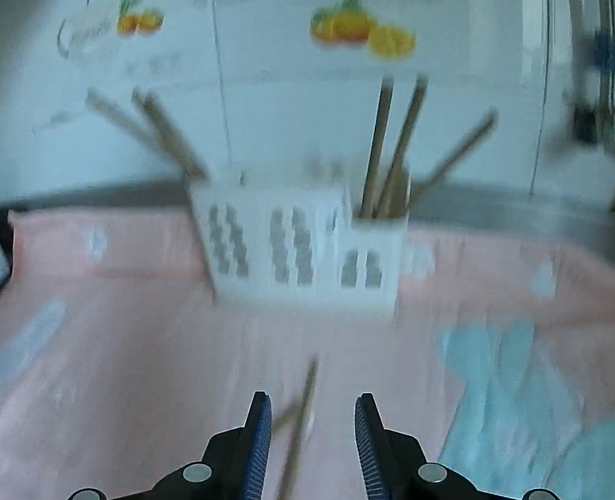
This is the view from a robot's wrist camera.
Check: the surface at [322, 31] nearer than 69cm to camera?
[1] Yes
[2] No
[1] Yes
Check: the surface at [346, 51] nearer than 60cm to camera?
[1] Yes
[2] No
[1] Yes
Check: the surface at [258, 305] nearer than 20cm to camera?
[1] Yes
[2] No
[2] No
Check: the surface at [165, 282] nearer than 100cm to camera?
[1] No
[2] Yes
[2] Yes
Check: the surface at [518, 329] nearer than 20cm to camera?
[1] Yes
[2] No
[2] No
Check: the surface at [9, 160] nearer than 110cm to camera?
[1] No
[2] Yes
[2] Yes
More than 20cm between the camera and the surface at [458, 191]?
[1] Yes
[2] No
[1] Yes
